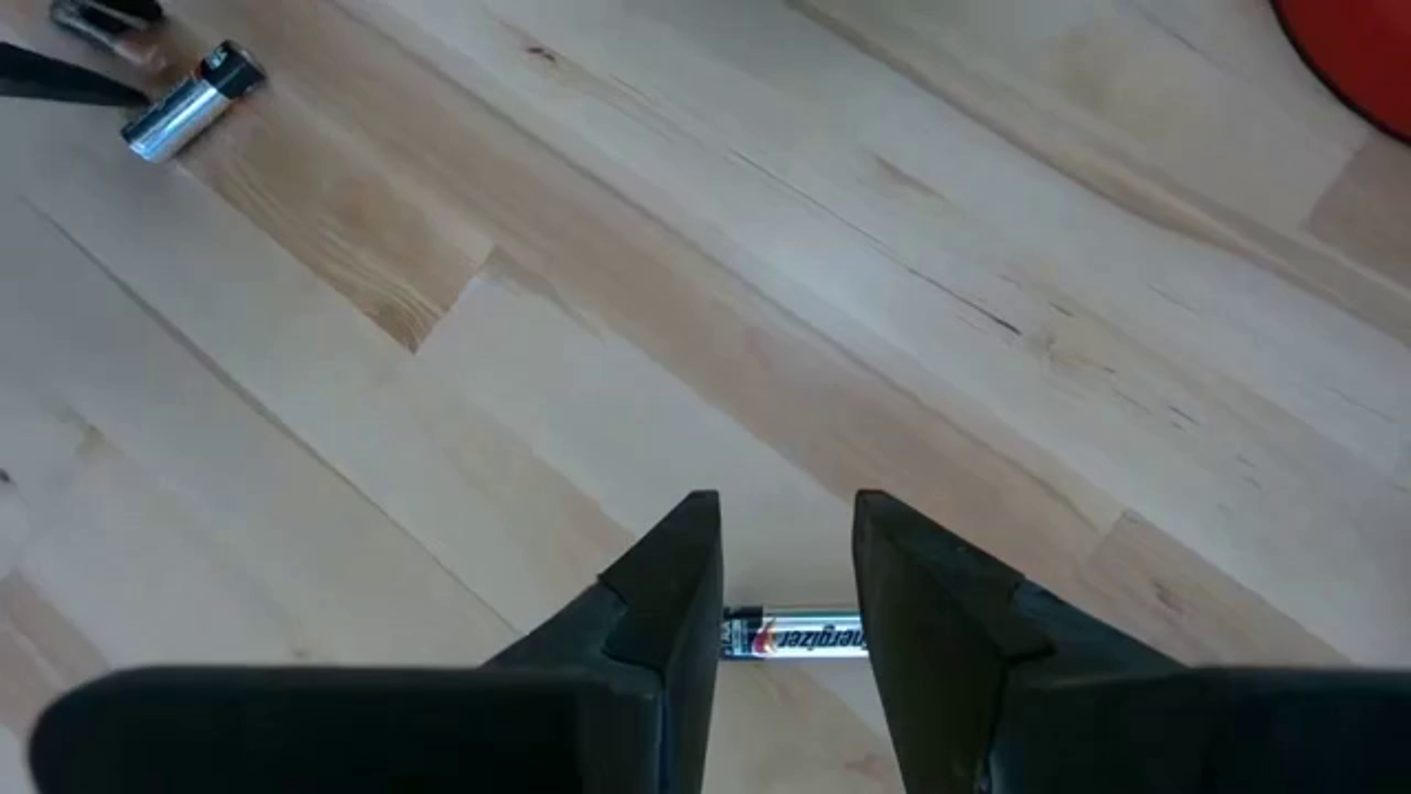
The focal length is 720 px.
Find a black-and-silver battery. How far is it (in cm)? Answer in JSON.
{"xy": [228, 76], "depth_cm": 23.8}
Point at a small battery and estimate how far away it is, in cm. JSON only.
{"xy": [766, 631], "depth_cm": 18.8}
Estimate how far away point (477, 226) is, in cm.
22.8
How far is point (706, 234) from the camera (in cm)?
21.6
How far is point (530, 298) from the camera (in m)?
0.222
